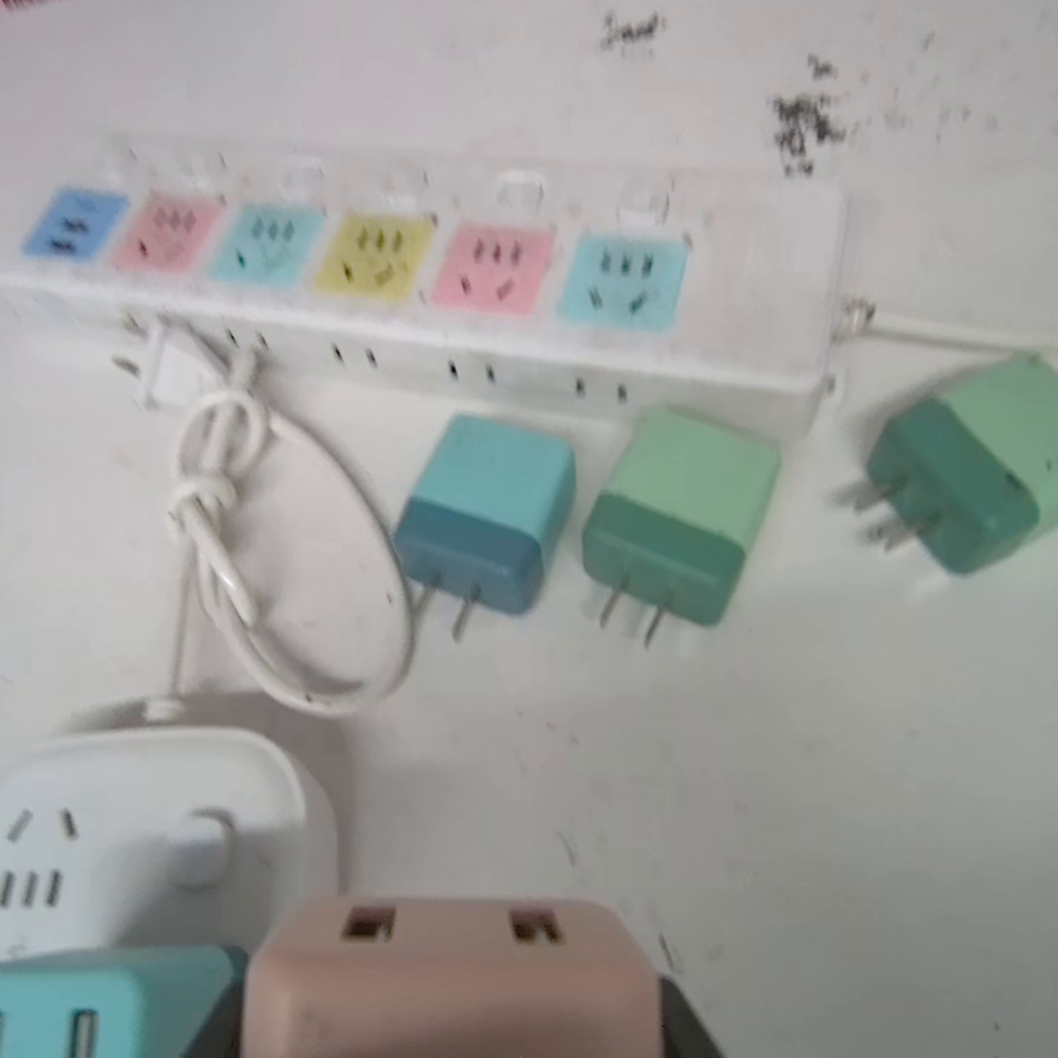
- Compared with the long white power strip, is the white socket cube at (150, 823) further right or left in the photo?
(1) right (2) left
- (2) left
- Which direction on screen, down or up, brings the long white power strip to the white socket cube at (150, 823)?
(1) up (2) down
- (2) down
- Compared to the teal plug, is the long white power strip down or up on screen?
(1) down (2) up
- (2) up
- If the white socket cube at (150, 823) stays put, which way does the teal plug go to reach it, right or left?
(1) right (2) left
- (2) left
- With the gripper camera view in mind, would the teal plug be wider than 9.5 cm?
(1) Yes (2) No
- (2) No
